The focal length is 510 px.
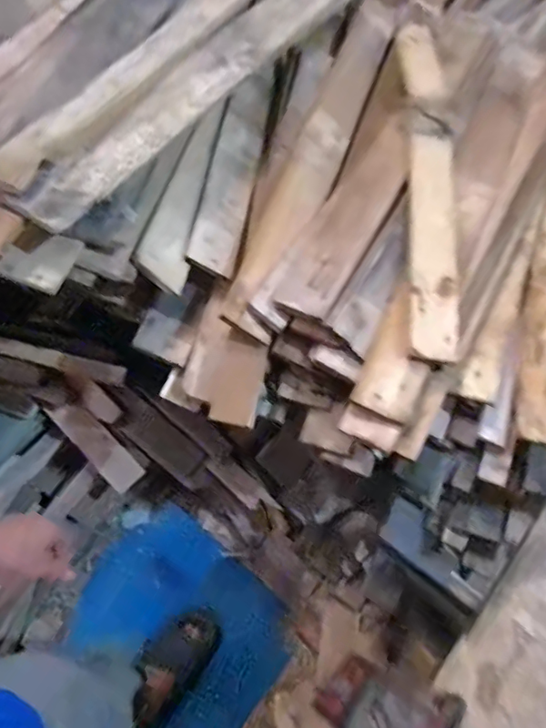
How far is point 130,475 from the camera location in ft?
3.95

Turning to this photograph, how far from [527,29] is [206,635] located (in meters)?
1.86

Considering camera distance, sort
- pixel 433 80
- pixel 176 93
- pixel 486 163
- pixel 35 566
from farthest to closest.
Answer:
pixel 433 80, pixel 486 163, pixel 176 93, pixel 35 566

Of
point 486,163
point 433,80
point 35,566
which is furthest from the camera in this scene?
point 433,80

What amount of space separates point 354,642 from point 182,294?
863 mm

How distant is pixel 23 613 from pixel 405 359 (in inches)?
41.38

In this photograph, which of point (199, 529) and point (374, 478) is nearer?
point (374, 478)

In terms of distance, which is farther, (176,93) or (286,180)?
(286,180)

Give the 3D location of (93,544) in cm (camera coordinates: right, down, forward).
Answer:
(-44.6, 44.8, 127.0)

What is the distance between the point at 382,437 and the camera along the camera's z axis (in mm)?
809

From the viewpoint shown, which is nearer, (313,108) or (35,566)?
(35,566)

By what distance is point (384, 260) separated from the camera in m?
0.91

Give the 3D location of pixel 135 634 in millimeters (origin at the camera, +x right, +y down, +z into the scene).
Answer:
(-341, 669, 1267)

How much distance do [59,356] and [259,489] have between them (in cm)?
56.7

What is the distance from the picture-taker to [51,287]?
2.450 ft

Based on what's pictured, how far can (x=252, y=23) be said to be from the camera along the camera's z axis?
1.05 m

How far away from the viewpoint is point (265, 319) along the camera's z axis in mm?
884

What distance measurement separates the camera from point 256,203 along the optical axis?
0.99m

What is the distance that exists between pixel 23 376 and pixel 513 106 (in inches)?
47.05

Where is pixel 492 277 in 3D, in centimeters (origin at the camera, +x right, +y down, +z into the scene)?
(41.4, -16.4, 96.5)

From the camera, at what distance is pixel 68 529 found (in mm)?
1238

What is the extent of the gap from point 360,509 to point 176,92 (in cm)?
92.5

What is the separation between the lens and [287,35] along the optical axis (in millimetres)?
1060
